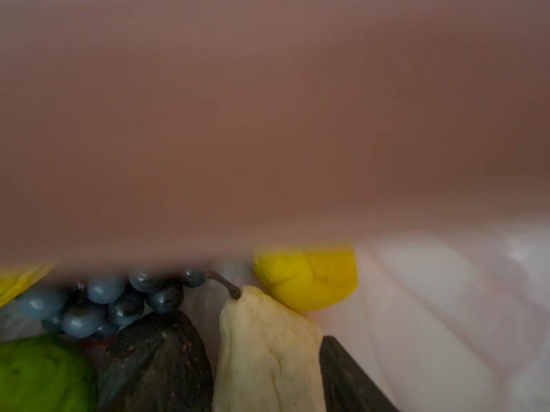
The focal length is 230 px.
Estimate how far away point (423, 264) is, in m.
0.203
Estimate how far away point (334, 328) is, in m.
0.173
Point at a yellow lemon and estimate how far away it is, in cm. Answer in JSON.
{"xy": [308, 279], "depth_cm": 12.6}
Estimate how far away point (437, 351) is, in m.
0.187
